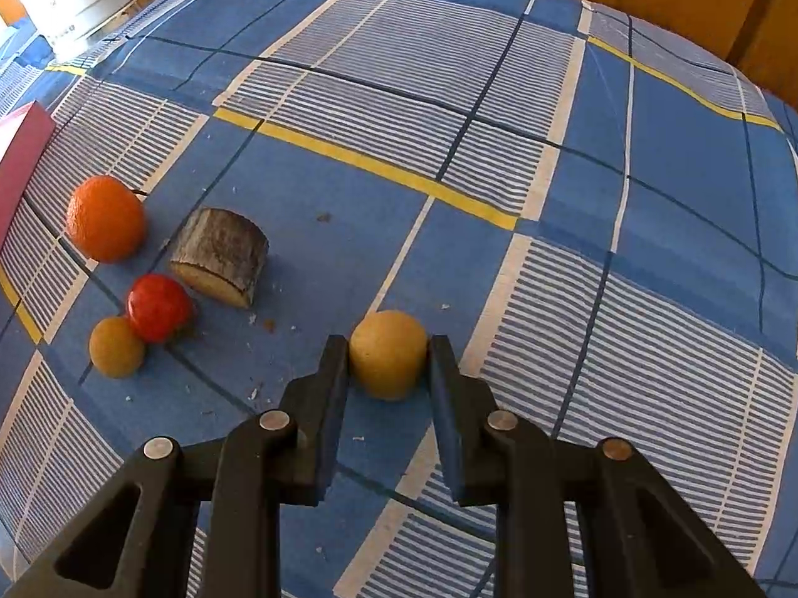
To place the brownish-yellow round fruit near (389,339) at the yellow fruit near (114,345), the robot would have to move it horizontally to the left in the image.
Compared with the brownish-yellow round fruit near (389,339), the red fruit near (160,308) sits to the left in the photo.
